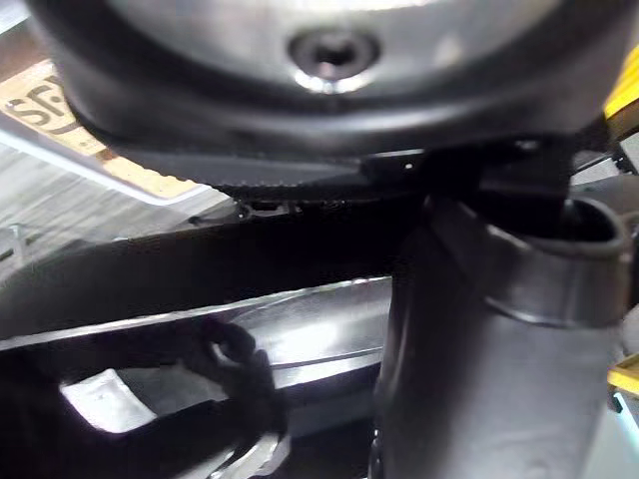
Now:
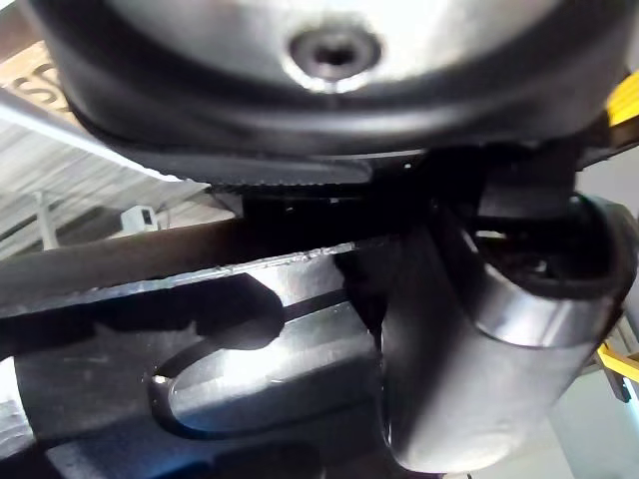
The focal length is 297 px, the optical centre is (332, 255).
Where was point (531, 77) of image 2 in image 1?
on the gripper
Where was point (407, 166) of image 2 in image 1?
on the gripper
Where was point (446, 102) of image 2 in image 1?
on the gripper
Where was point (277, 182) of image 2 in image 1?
on the gripper
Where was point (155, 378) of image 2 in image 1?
hidden
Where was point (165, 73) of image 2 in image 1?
on the gripper
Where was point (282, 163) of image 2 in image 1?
on the gripper
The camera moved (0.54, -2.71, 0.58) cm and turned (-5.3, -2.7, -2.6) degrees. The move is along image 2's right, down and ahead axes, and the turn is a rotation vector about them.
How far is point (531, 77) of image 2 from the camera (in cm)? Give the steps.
Same point in image 1: it moves with the camera, so can't triangulate
Estimated depth ≈ 4.0 cm
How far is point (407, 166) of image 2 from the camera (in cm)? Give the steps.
Same point in image 1: it moves with the camera, so can't triangulate
Estimated depth ≈ 6.0 cm
